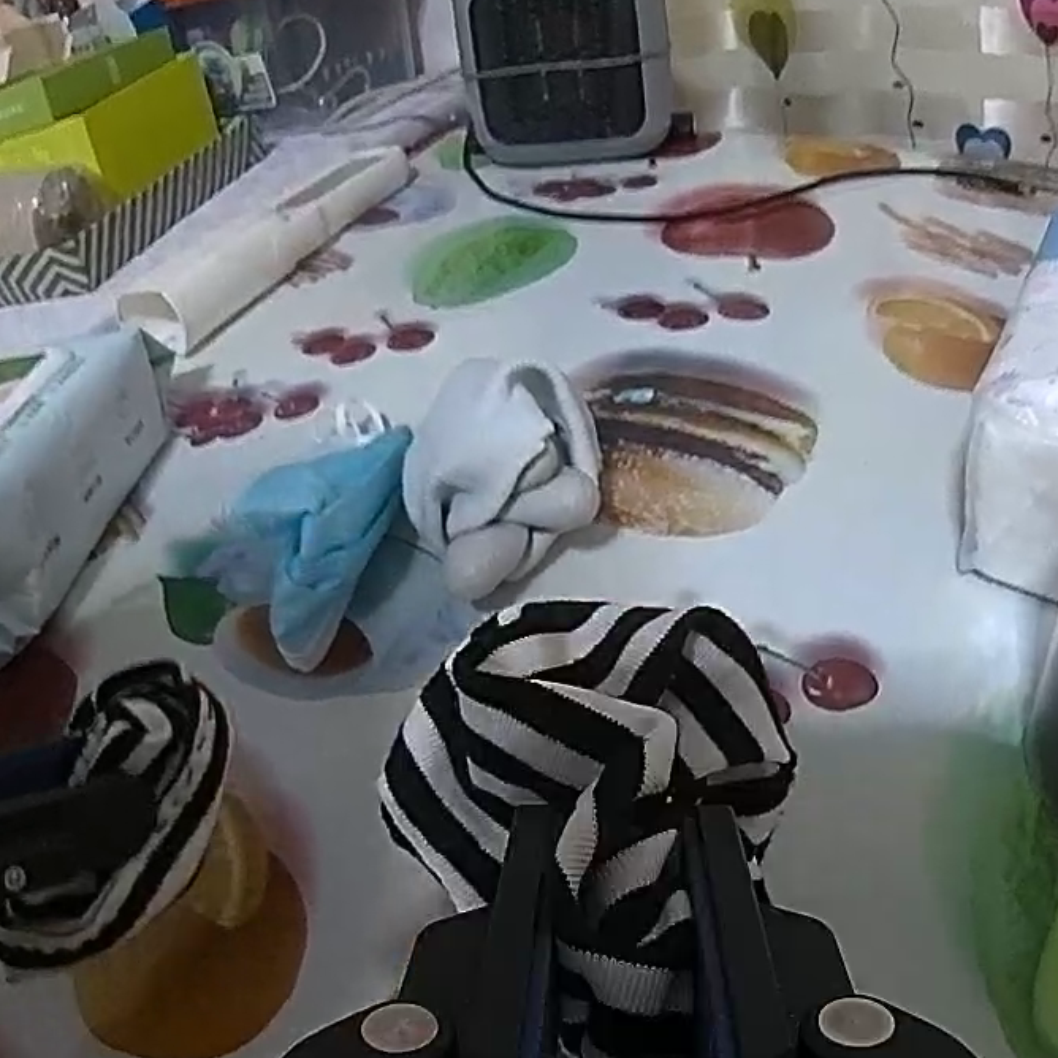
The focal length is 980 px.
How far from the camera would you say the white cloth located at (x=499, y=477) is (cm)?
Somewhere near 25.6 cm.
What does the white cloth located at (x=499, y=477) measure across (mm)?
That'd be about 59 mm.
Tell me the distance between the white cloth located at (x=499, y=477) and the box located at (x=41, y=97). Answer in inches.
Around 20.8 in.
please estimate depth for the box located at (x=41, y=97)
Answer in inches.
Maybe 20.1 in.
